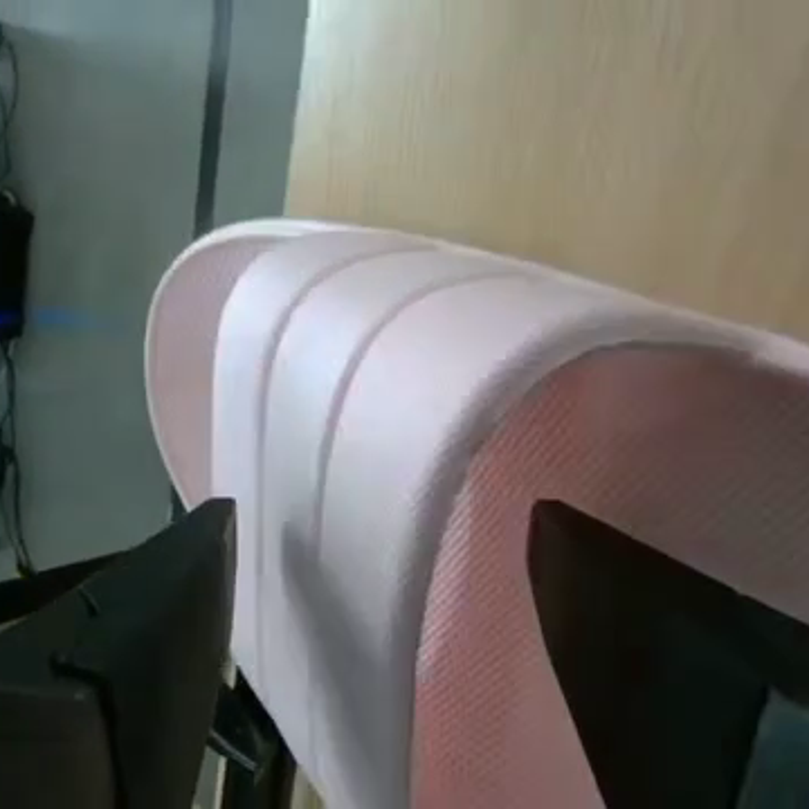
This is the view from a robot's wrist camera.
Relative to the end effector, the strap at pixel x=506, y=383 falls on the right.
